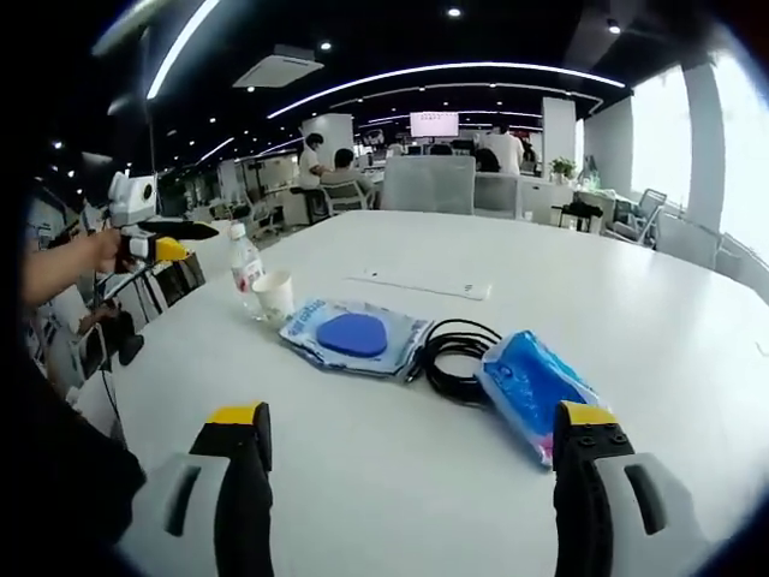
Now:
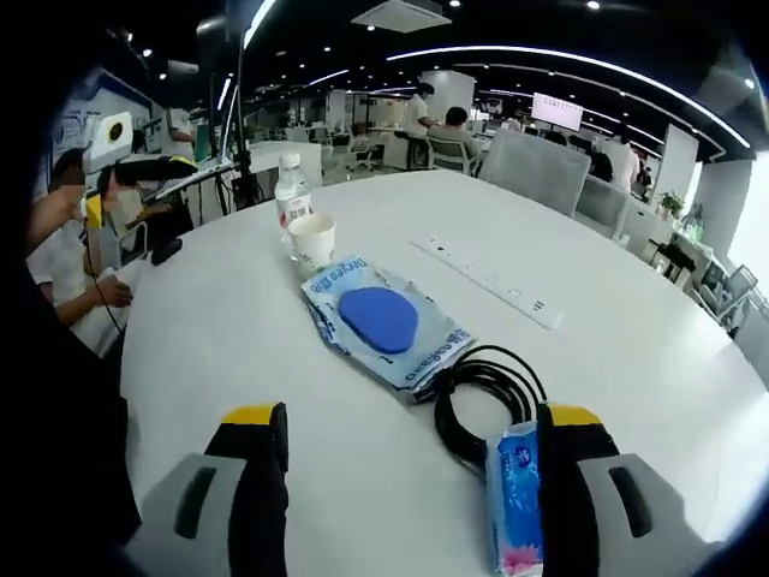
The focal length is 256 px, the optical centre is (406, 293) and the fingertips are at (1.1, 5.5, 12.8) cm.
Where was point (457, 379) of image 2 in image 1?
[432, 351]
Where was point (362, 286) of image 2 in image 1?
[329, 318]
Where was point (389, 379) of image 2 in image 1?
[383, 370]
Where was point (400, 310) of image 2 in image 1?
[368, 324]
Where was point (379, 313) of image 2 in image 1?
[352, 331]
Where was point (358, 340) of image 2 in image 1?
[344, 356]
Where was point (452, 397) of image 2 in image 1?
[435, 363]
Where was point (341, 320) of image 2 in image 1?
[324, 347]
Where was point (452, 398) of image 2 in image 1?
[436, 364]
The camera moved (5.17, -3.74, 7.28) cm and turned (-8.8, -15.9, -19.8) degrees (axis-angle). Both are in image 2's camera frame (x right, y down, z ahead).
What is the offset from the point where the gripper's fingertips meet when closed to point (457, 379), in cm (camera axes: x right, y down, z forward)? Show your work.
Match in image 1: (432, 351)
Lens distortion: small
Without the rotation = (432, 351) rotated by (8.8, 15.9, 19.8) degrees = (489, 331)
Parallax in y = 331 - 379 = -48 px
Pixels from centre = 331 - 293 = 38 px
Depth = (focal length * move down - pixels from centre * move ahead) / parallax = (256 * (-3.74) - 38 * 7.28) / (-48) = (-957.44 - 276.64) / (-48) = -1234.08 / (-48) = 25.7 cm
Right of the camera ~ 5.4 cm
Down from the camera ~ 9.0 cm
Offset = (right, down, depth) - fingertips = (5.4, 9.0, 25.7) - (1.1, 5.5, 12.8) = (4.3, 3.5, 12.9) cm
Would the fingertips close on that exact spot? no
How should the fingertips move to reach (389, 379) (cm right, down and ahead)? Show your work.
Match in image 1: (383, 370)
Lens distortion: small
Without the rotation = (383, 370) rotated by (8.8, 15.9, 19.8) degrees = (435, 329)
Parallax in y = 329 - 379 = -50 px
Pixels from centre = 329 - 293 = 36 px
Depth = (focal length * move down - pixels from centre * move ahead) / parallax = (256 * (-3.74) - 36 * 7.28) / (-50) = (-957.44 - 262.08) / (-50) = -1219.52 / (-50) = 24.4 cm
Right of the camera ~ -1.6 cm
Down from the camera ~ 8.5 cm
Offset = (right, down, depth) - fingertips = (-1.6, 8.5, 24.4) - (1.1, 5.5, 12.8) = (-2.7, 3.0, 11.6) cm
Would the fingertips close on that exact spot? no
